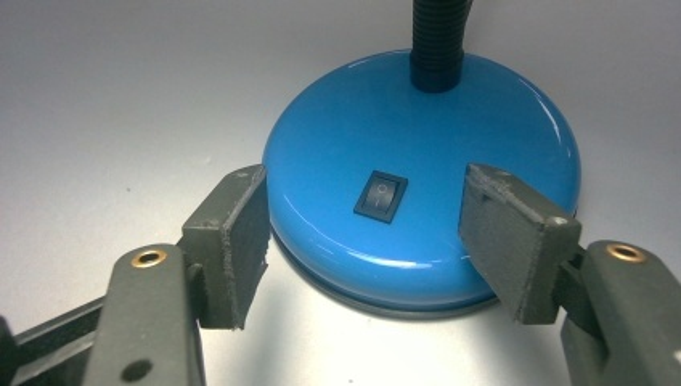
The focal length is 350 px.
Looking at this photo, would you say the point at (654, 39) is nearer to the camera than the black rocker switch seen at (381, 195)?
Nope
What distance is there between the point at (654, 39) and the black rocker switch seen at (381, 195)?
8.1 in
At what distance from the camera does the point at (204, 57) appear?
10.3 in
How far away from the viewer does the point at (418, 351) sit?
5.1 in
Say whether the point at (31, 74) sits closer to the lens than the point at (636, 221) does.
Nope
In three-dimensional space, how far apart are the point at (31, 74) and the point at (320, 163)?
11.2 in
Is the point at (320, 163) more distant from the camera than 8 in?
Nope
